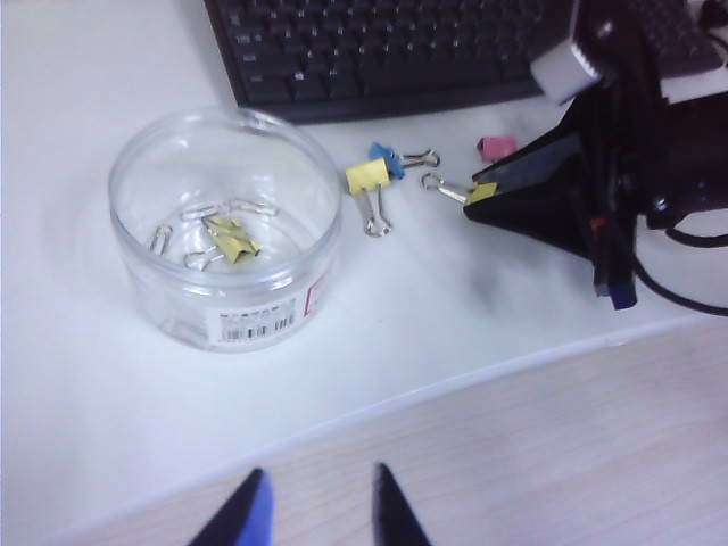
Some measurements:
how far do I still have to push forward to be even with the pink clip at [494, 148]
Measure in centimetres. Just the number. 29.7
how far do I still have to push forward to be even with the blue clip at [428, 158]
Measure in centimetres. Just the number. 28.5
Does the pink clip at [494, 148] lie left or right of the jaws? right
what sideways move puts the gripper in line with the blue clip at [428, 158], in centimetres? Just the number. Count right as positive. 4.4
